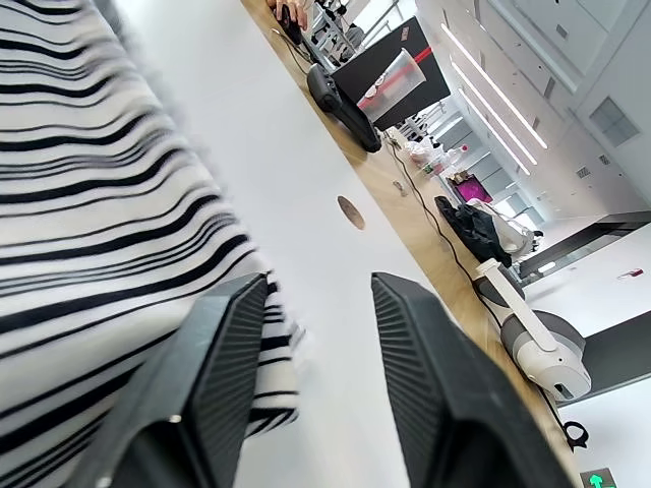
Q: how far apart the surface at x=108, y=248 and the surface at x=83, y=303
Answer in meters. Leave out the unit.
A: 0.028
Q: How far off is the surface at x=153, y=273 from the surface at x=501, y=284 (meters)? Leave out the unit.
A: 0.631
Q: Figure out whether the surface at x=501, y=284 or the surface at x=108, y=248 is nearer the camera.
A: surface at x=108, y=248
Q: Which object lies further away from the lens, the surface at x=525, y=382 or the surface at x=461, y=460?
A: surface at x=525, y=382
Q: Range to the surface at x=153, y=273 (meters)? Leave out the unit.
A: 0.105
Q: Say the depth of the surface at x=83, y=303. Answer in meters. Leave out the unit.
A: 0.080
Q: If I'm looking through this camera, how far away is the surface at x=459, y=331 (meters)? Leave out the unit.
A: 0.067
